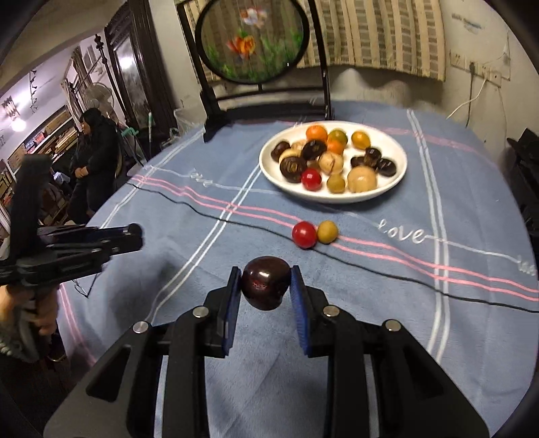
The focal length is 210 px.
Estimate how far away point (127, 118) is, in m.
1.488
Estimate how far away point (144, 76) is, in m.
1.067
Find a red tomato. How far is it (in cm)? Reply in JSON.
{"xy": [304, 233], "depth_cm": 23.7}
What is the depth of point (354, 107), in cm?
49.9
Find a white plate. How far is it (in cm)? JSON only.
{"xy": [391, 151], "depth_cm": 30.7}
